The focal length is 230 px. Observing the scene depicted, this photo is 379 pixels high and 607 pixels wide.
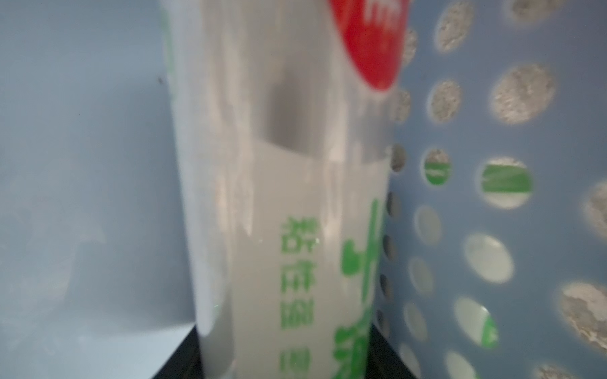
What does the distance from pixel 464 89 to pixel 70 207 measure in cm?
12.7

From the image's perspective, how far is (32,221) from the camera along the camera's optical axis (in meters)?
0.070

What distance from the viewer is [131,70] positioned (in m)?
0.068

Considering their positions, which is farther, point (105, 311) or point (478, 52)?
point (105, 311)

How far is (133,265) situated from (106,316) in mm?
23

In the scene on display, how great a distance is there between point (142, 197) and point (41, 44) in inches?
1.97

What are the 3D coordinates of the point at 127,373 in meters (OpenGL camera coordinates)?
(-0.076, -0.074, -0.094)

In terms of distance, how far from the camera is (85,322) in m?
0.084

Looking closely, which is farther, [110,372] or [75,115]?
[110,372]

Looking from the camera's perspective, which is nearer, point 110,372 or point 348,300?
point 348,300

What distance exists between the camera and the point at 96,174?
7.2 centimetres

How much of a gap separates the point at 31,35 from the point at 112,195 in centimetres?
4.8

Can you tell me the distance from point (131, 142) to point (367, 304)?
9.1 cm

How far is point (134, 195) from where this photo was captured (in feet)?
0.253

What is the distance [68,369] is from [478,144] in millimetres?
163

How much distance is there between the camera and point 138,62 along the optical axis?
0.068 metres

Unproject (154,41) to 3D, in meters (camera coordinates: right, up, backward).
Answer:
(-0.048, 0.044, -0.068)

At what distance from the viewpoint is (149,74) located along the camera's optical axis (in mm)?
70

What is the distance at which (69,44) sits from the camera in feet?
0.205

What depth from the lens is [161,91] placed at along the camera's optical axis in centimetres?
7.2

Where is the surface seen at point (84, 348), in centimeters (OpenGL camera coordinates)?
(-8.8, -5.9, -8.6)
